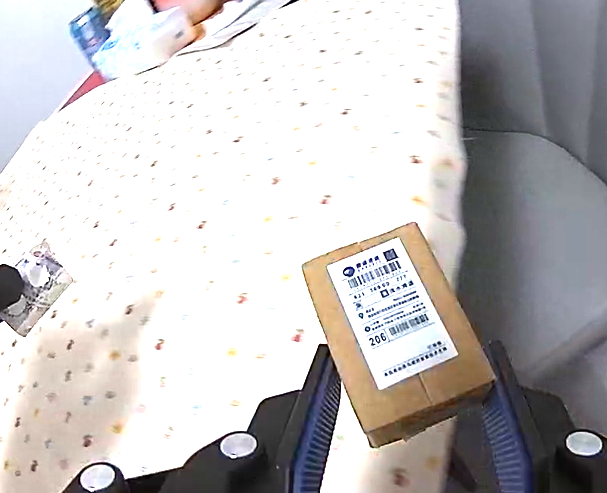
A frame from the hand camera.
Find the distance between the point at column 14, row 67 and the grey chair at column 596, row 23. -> The distance is about 150.5 cm.
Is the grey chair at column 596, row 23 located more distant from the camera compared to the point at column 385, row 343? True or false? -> true
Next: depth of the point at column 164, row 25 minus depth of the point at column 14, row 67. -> Just about -64.6 cm.
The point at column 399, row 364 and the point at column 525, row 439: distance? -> The distance is about 3.3 cm.
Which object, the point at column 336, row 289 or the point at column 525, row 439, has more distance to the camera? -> The point at column 336, row 289 sits farther back.
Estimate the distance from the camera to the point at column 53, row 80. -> About 124.4 cm.
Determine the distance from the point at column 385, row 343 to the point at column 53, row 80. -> roughly 147.1 cm
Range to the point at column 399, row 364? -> Roughly 10.1 cm.
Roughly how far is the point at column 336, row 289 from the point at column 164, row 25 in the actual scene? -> They're about 59.5 cm apart.
